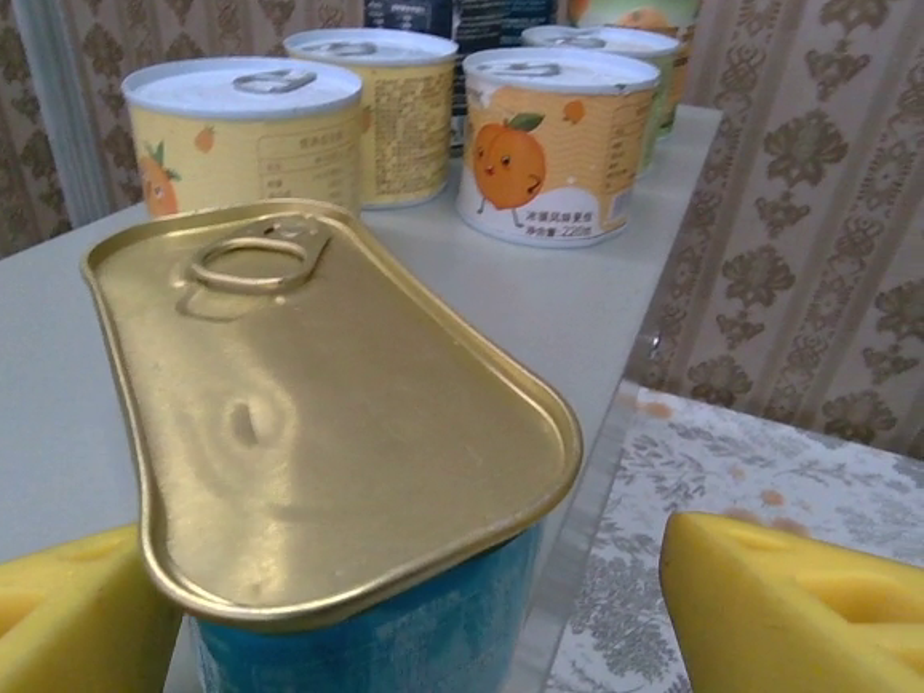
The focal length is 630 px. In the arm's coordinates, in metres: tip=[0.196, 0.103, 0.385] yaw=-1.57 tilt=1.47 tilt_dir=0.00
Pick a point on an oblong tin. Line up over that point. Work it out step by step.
Oblong tin: at (339, 444)
Spot straight below the gripper: (425, 546)
Offset right in the picture ≈ -0.012 m
Offset up in the picture ≈ -0.001 m
Picture right, in the arm's axes = (cos(yaw), sin(yaw)) = (cos(-1.57), sin(-1.57)) = (0.001, -1.000)
Picture up, in the arm's axes = (-sin(yaw), cos(yaw)) = (1.000, 0.001)
Move = offset right × picture right + offset up × picture up = -0.012 × (0.001, -1.000) + (-0.001) × (1.000, 0.001) = (-0.001, 0.012) m
Target = tip + move = (0.196, 0.103) + (-0.001, 0.012) = (0.195, 0.115) m
Distance to move = √((-0.001)² + 0.012²) = 0.012 m
Lined up already (within 0.02 m)? 0.012 < 0.02, so yes
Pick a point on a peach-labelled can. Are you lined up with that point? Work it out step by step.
Peach-labelled can: at (229, 130)
Spot straight below the gripper: (425, 546)
Offset right in the picture ≈ -0.055 m
Offset up in the picture ≈ 0.119 m
Picture right, in the arm's axes = (cos(yaw), sin(yaw)) = (cos(-1.57), sin(-1.57)) = (0.001, -1.000)
Picture up, in the arm's axes = (-sin(yaw), cos(yaw)) = (1.000, 0.001)
Move = offset right × picture right + offset up × picture up = -0.055 × (0.001, -1.000) + 0.119 × (1.000, 0.001) = (0.119, 0.055) m
Target = tip + move = (0.196, 0.103) + (0.119, 0.055) = (0.315, 0.158) m
Distance to move = √(0.119² + 0.055²) = 0.131 m
Lined up (within 0.02 m)? 0.131 ≥ 0.02, so no
